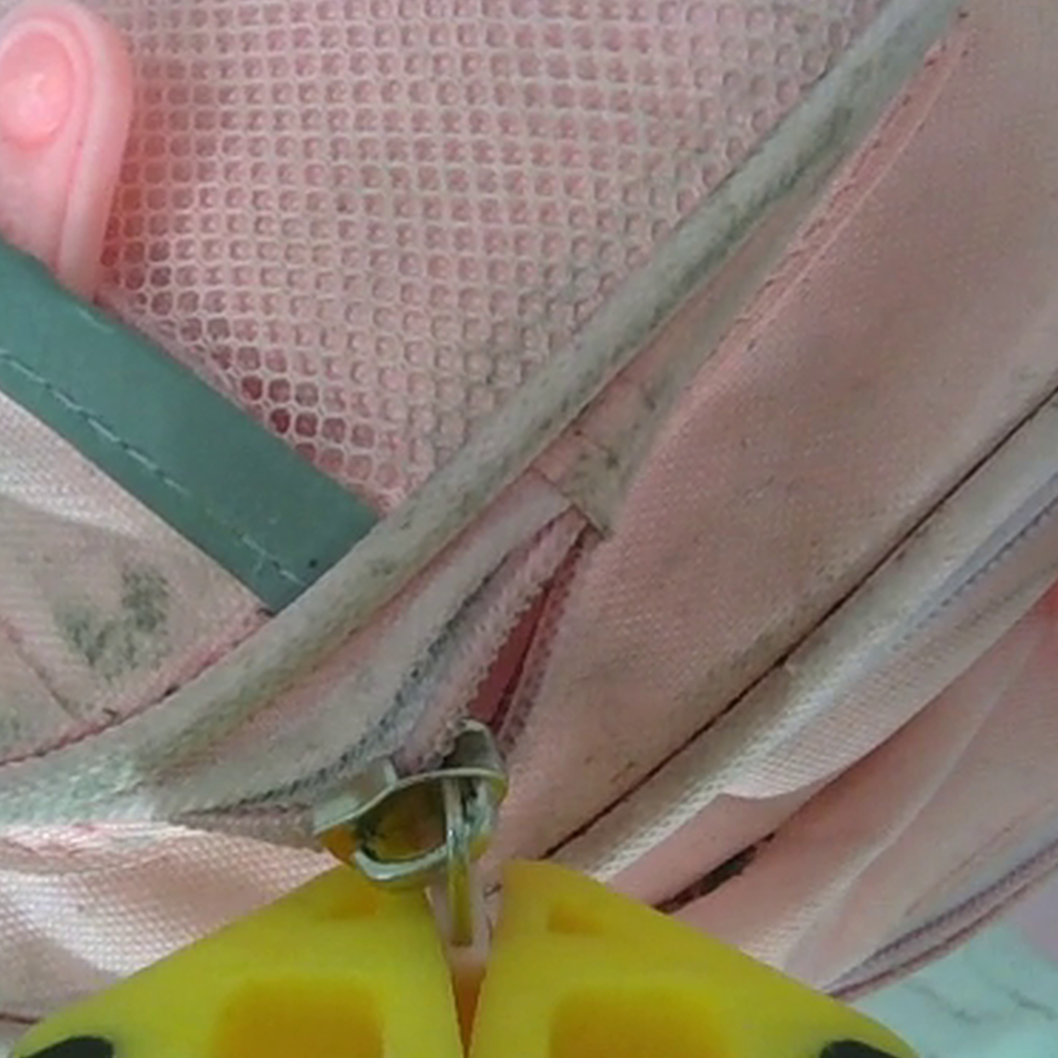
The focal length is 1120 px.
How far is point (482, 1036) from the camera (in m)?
0.07
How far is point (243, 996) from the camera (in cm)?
7.0
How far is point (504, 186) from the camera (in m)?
0.09
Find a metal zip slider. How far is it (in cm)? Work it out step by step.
Location: (408, 831)
Opposite edges: (387, 887), (494, 743)
Apparent size = √((494 − 387)² + (887 − 743)²) = 179 px
Physical size ≈ 1.3 cm
Depth = focal length × physical size / apparent size = 1120 × 1.3 / 179 = 8.1 cm
